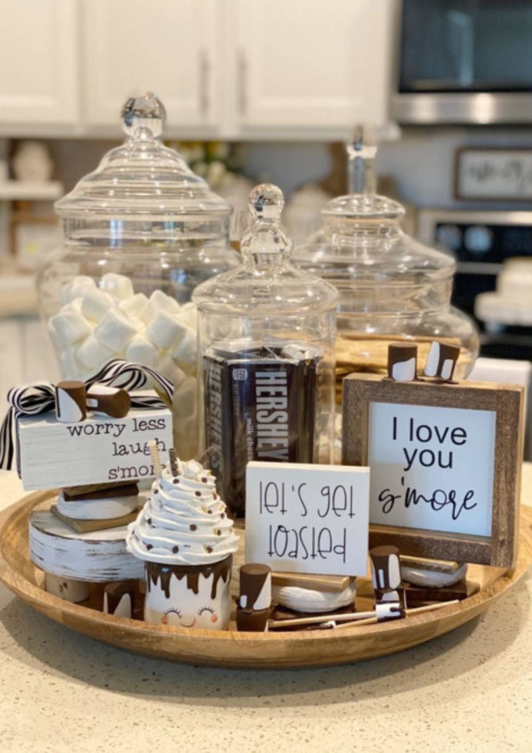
the wooden skewer stick seen at 351,617 estimated length: 6 inches
length of the chocolate bar wrapper seen at 258,411: 5 inches
the glass jar lid seen at 141,177_width: 5 inches
depth order the ceramic mug with face vs the glass jar lid seen at 141,177 - farther: the glass jar lid
